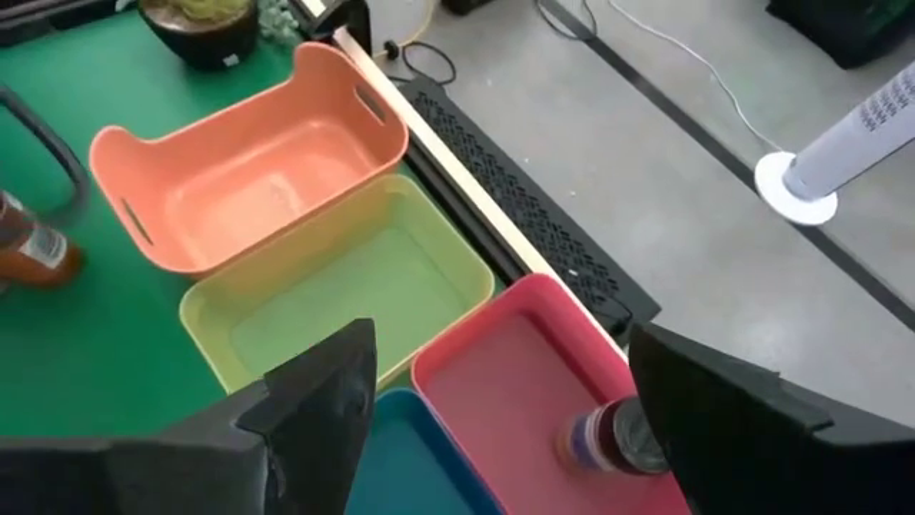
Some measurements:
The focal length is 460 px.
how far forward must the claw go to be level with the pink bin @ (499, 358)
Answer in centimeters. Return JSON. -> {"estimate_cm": 22.8}
